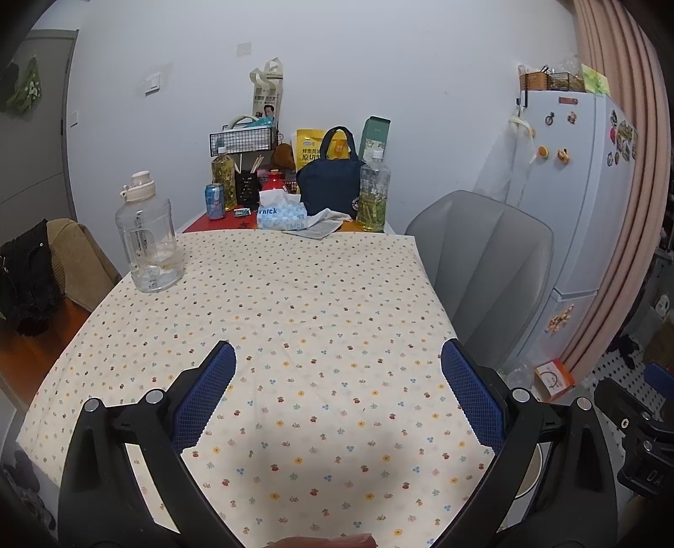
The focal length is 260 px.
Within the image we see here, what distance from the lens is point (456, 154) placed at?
3.376ft

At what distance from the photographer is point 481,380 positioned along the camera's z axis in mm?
77

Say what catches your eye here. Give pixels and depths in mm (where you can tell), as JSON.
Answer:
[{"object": "crumpled white tissue", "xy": [330, 215], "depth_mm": 777}, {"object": "big clear water jug", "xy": [149, 236]}, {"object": "blue can", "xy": [215, 201], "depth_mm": 744}, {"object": "flowered tablecloth", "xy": [295, 295], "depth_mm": 451}]

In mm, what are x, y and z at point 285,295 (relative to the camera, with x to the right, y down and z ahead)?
(-90, 46, 450)

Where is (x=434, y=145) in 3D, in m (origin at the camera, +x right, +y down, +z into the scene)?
(0.441, -0.558, 1.009)

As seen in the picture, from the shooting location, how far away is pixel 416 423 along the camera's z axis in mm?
249

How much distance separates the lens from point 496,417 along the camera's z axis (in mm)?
61

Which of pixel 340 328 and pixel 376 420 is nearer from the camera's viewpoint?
pixel 376 420

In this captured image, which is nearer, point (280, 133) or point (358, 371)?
point (358, 371)

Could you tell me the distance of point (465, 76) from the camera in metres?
0.831

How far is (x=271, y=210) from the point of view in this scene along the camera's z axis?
2.241ft

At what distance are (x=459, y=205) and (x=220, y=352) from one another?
794mm

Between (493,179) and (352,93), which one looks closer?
(352,93)

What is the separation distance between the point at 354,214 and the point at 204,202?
740 millimetres

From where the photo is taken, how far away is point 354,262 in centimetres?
57.0

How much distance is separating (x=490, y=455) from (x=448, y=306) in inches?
23.15

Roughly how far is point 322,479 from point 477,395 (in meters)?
0.205

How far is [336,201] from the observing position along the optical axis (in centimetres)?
77.9
